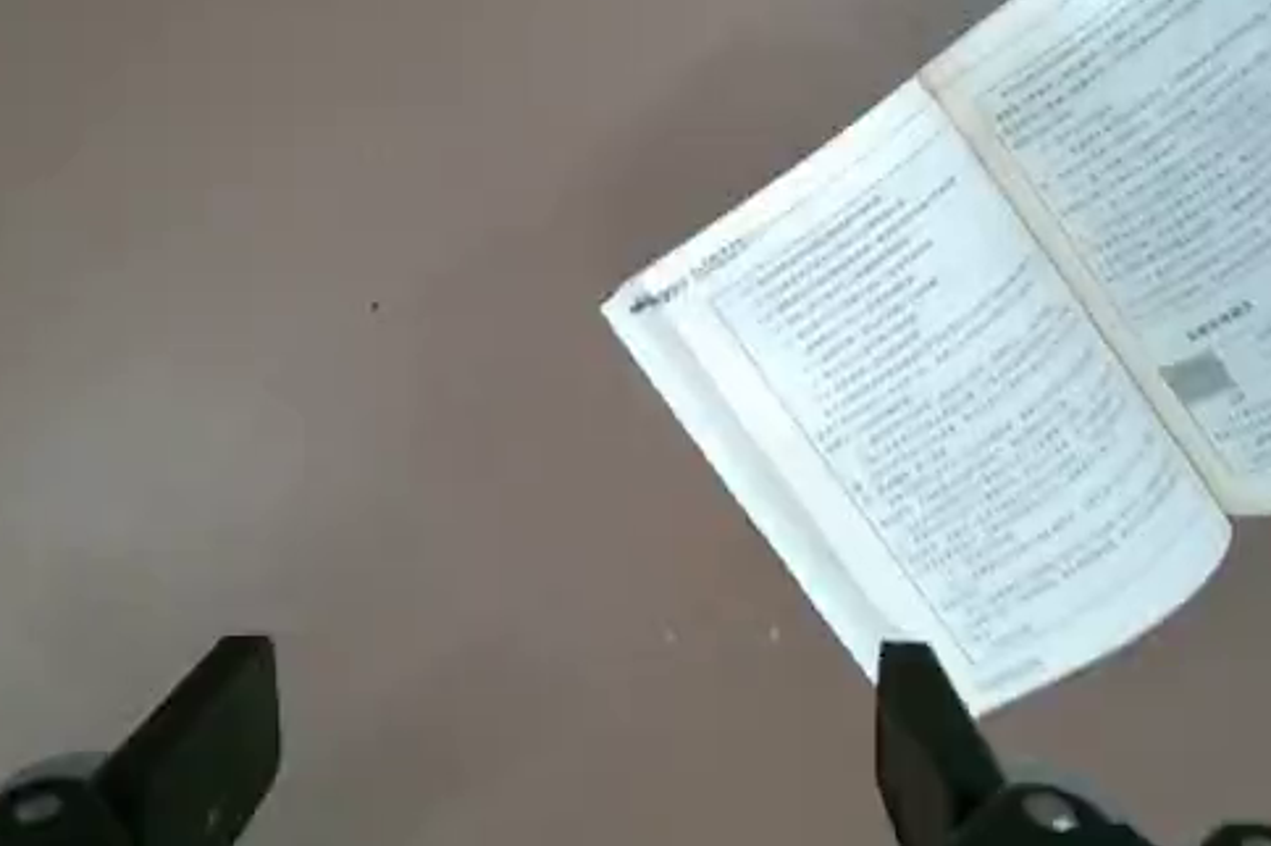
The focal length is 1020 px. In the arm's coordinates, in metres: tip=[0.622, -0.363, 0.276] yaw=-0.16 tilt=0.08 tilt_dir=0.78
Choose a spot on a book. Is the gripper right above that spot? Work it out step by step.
Book: pixel (1054, 390)
Where the gripper would land: (598, 403)
Offset right in the image: about 0.182 m
Offset up in the image: about 0.008 m
Image right, in the arm's axes = (cos(yaw), sin(yaw)) = (cos(-0.16), sin(-0.16)) = (0.987, -0.159)
Image up, in the arm's axes = (-sin(yaw), cos(yaw)) = (0.159, 0.987)
Move = offset right * image right + offset up * image up = 0.182 * (0.987, -0.159) + 0.008 * (0.159, 0.987) = (0.181, -0.021) m
Goal = tip + move = (0.622, -0.363) + (0.181, -0.021) = (0.803, -0.384) m
Distance to move = sqrt(0.181^2 + (-0.021)^2) = 0.182 m
Lined up (within 0.02 m)? 0.182 >= 0.02, so no
